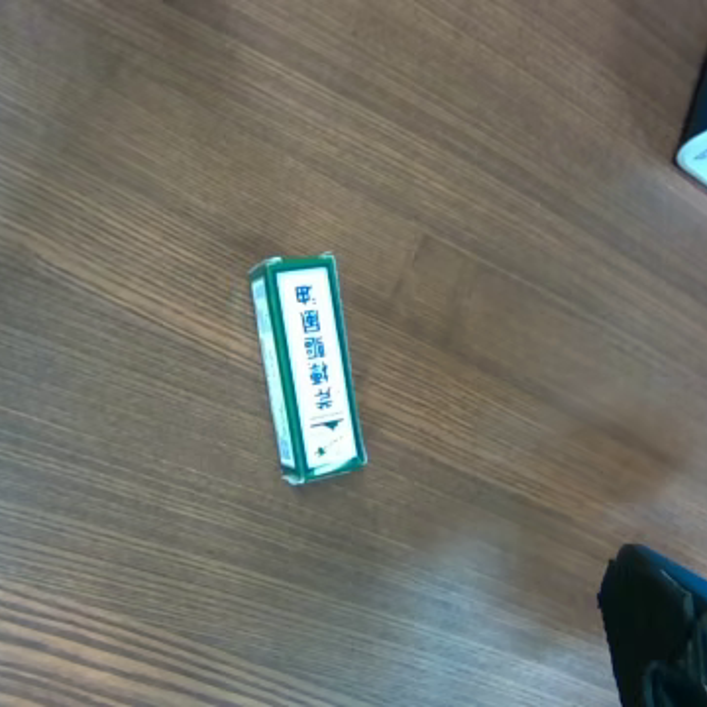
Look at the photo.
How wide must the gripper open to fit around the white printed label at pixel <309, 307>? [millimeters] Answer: 23mm
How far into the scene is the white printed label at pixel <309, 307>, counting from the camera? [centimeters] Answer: 27.2cm
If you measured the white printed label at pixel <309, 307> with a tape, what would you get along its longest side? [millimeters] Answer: 84mm
